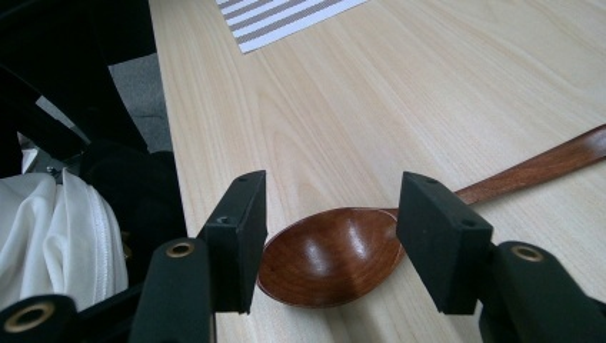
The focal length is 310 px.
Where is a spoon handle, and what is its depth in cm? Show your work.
Location: (582, 152)
Endpoints: (530, 159), (541, 182)
Size in the image = sqrt((541 - 530)^2 + (182 - 159)^2) = 25 px
Real size ≈ 1.2 cm
Depth = focal length * real size / size in the image = 310 * 1.2 / 25 = 14.9 cm
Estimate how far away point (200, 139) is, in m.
0.209
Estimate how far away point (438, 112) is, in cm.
18.0
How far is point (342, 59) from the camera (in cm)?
22.3
